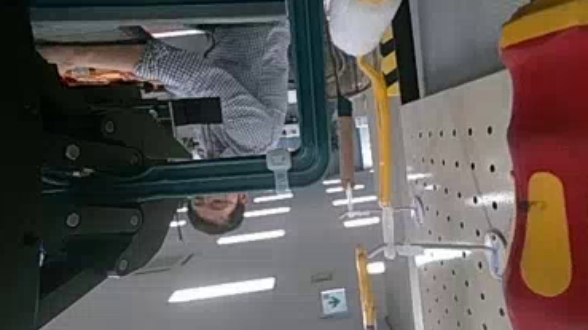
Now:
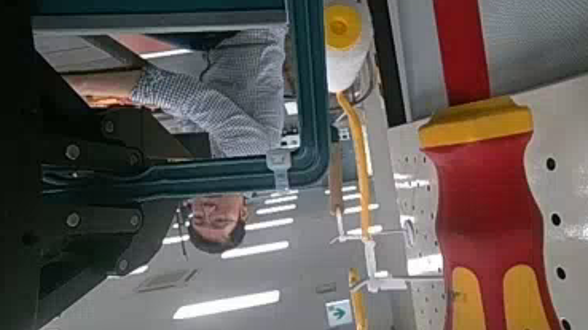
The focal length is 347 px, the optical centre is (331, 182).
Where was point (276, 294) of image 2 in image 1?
[271, 281]
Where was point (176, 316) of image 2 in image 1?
[171, 300]
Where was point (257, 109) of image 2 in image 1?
[261, 90]
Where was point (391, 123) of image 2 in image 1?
[405, 100]
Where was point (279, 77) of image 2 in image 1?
[284, 59]
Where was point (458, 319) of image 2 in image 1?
[533, 230]
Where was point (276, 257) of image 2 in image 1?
[272, 244]
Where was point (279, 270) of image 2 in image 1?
[275, 257]
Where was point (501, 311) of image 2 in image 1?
[586, 216]
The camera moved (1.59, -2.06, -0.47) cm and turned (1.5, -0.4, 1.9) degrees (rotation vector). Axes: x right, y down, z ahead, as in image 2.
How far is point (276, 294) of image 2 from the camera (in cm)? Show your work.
Match in image 1: (271, 281)
Lens distortion: small
Without the rotation = (271, 281) rotated by (-1.5, 0.4, -1.9) degrees = (277, 293)
Shift in x = 277 - 276 = 1 px, too small to triangulate
Depth ≈ 379.2 cm
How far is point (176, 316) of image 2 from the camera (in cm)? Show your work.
Match in image 1: (171, 300)
Lens distortion: small
Without the rotation = (171, 300) rotated by (-1.5, 0.4, -1.9) degrees = (177, 315)
Shift in x = 177 - 176 = 1 px, too small to triangulate
Depth ≈ 377.4 cm
